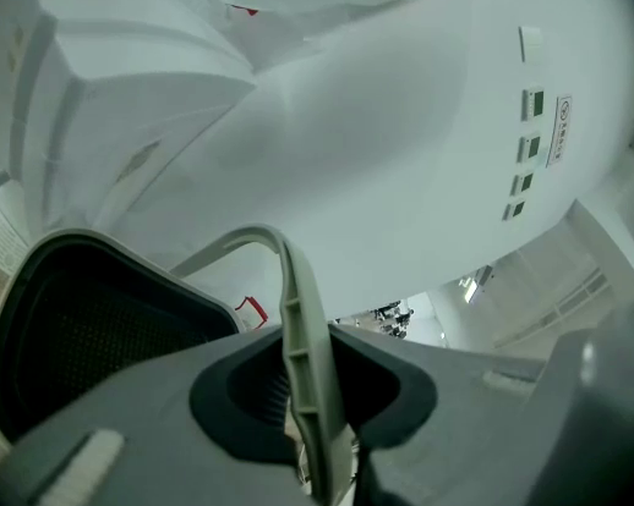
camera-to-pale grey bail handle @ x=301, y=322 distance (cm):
10.1
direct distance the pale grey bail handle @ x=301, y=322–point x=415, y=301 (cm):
632.5
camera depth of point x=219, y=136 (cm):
26.4
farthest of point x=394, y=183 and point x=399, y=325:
point x=399, y=325
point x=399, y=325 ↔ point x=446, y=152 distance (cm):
634.4
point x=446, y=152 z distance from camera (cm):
32.7
